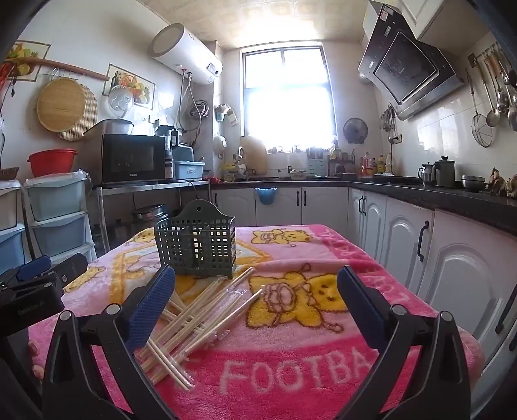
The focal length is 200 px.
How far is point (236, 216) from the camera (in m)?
1.848
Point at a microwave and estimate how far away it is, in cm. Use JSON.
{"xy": [112, 158], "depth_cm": 78.6}
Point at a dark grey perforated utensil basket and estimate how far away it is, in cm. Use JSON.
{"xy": [196, 241], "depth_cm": 40.2}
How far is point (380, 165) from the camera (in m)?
1.647
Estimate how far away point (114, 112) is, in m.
1.048
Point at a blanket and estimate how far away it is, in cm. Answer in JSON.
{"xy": [295, 358], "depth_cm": 18.5}
